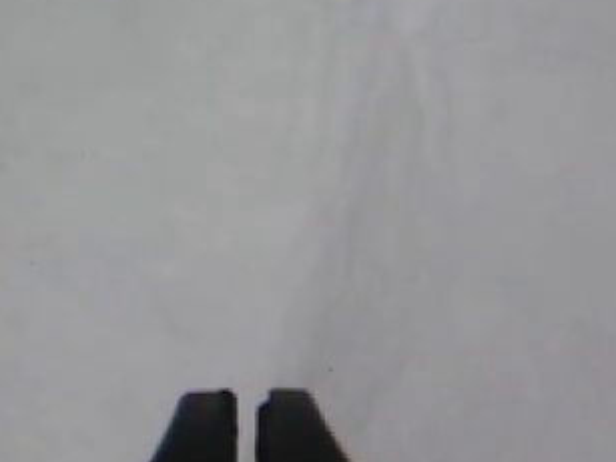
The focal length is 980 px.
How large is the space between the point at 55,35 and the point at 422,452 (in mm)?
161

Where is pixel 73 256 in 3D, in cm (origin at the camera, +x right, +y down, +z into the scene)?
(-6.0, 0.6, 24.6)

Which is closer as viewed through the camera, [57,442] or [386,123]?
[57,442]

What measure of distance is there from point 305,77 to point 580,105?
83mm

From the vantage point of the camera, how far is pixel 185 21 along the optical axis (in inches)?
11.76

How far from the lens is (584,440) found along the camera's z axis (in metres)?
0.236

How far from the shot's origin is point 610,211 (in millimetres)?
276

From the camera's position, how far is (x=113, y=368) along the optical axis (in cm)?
23.0

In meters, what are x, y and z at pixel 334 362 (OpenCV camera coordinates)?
(0.006, 0.031, 0.238)

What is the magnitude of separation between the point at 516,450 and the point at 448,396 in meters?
0.019

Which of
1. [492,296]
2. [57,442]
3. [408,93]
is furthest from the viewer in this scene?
[408,93]

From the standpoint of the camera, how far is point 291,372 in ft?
0.355

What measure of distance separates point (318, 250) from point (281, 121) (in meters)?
0.045

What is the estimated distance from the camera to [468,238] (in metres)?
0.264

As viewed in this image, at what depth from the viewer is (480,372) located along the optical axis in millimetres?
242

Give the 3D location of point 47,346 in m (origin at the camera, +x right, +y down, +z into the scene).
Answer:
(-0.062, 0.027, 0.231)

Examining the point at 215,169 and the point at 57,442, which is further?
the point at 215,169

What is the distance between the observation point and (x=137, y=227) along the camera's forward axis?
253 mm

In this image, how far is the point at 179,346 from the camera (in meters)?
0.235

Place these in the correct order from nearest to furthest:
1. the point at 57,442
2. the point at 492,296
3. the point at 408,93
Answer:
the point at 57,442
the point at 492,296
the point at 408,93

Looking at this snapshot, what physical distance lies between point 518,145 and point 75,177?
12.7 cm

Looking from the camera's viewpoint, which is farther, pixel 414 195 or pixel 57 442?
pixel 414 195
